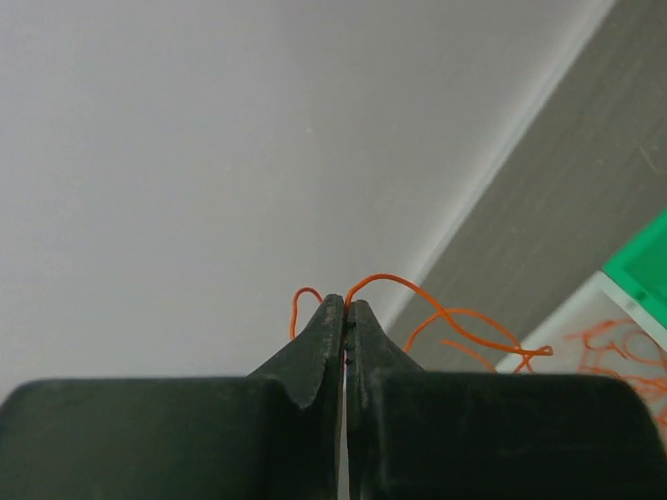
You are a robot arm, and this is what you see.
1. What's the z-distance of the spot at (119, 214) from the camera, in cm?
Roughly 42.9 centimetres.
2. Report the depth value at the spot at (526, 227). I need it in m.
Its depth is about 0.488 metres.
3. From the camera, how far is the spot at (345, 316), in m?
Approximately 0.124 metres.
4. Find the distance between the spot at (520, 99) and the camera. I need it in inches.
About 20.7 inches.
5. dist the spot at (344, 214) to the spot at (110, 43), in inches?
Looks like 10.8 inches.
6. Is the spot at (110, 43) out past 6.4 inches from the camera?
Yes.
